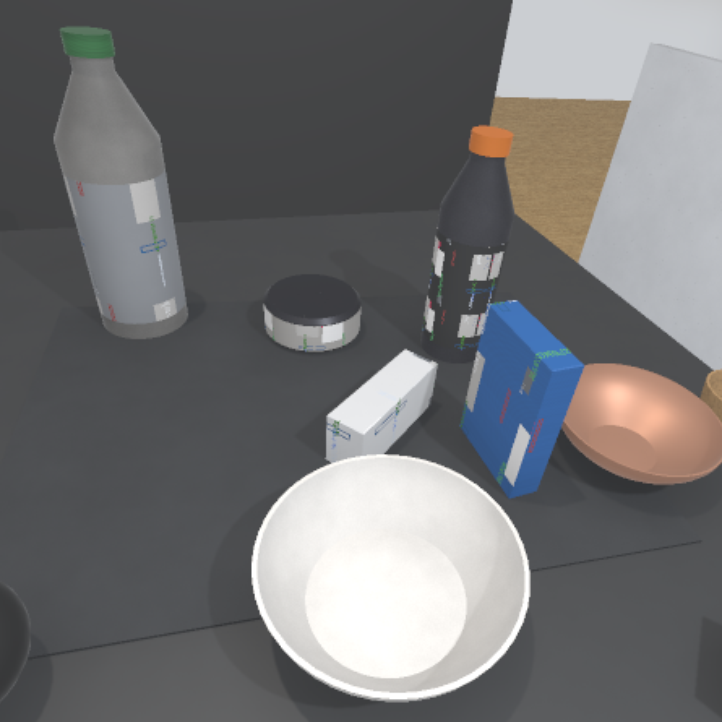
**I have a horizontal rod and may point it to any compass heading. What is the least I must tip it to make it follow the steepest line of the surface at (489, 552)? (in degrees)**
58°

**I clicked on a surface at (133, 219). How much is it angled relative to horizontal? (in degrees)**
90°

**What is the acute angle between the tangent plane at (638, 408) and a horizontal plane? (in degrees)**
37°

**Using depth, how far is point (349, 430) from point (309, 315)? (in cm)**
14.5cm

